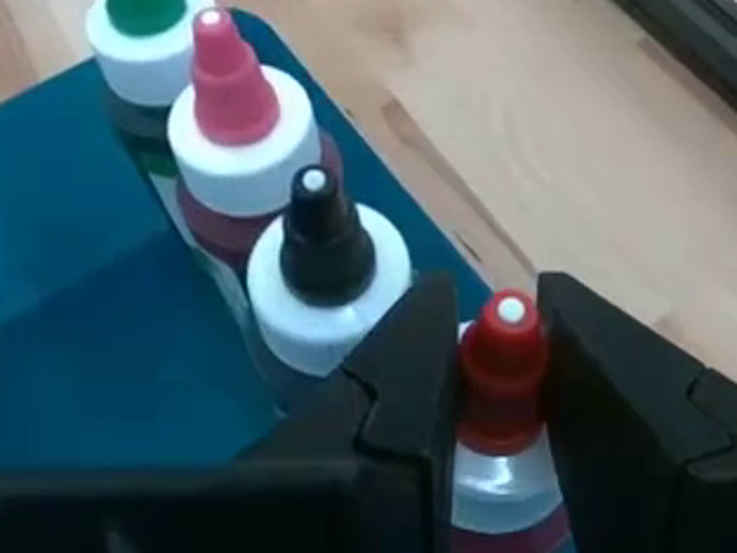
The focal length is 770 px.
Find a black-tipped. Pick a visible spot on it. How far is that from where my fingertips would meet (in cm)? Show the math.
Where the fingertips would meet: at (494, 300), depth ~ 10.9 cm
Black-tipped: at (328, 260), depth ~ 11.4 cm
Ahead = object depth - fingertip depth = 11.4 - 10.9 = 0.5 cm
Right of the fingertips ~ -2.4 cm
Down from the fingertips ~ -0.5 cm
Distance = sqrt(ahead**2 + right**2 + down**2) = sqrt(0.5**2 + (-2.4)**2 + (-0.5)**2) = 2.5 cm
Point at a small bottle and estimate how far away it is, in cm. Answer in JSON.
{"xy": [509, 530], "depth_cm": 10.5}
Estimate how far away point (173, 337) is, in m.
0.220
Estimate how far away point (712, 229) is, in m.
0.239
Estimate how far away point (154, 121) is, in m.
0.164
